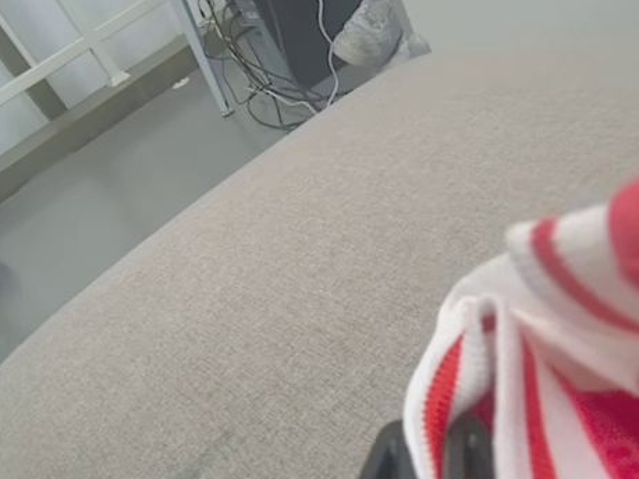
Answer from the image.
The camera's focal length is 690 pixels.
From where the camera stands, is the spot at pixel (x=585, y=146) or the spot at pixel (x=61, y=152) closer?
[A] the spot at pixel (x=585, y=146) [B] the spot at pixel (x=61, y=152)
A
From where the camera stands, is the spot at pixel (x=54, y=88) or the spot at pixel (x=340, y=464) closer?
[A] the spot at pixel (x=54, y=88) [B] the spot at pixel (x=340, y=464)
B
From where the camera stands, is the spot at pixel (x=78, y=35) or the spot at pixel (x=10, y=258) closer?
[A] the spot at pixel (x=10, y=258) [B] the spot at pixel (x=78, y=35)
A
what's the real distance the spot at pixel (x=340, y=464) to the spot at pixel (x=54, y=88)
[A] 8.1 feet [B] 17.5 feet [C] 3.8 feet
A
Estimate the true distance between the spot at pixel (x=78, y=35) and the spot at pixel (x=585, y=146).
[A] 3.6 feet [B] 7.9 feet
B
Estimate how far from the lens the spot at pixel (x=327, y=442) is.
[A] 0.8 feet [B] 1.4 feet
A
